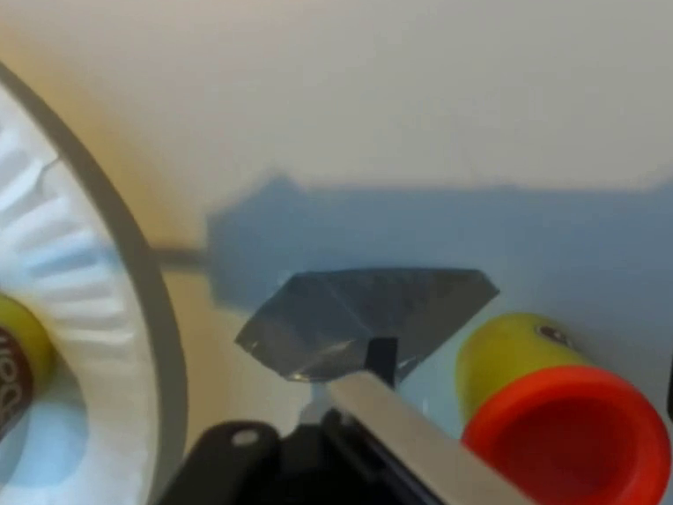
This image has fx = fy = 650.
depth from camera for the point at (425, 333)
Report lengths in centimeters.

19.1 centimeters.

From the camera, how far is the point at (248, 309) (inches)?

7.5 inches.

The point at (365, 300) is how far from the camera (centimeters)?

18.8 centimeters.

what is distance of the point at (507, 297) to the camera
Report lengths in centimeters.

18.6 centimeters.

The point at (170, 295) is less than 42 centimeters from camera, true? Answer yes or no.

Yes.

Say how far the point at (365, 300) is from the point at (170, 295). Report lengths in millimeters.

55 millimeters.

